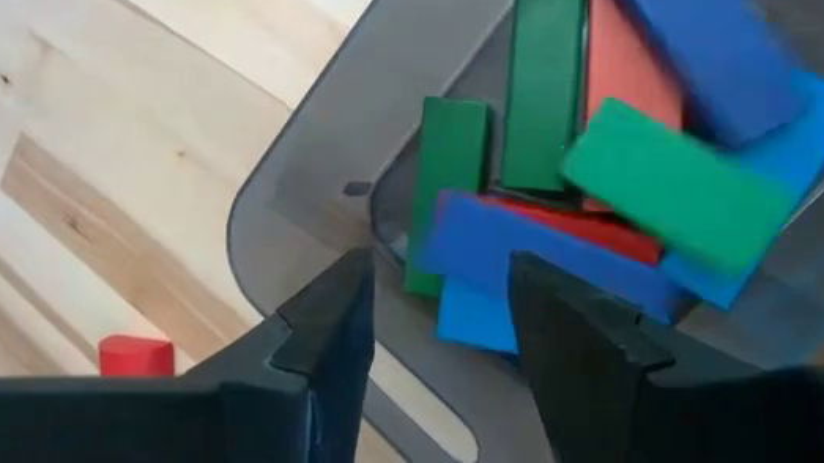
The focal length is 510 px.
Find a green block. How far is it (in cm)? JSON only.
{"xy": [690, 196], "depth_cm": 15.3}
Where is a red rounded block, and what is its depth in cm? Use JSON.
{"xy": [133, 355], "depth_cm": 24.2}
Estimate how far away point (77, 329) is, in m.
0.28
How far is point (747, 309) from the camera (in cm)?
17.5
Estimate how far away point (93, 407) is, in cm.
3.6
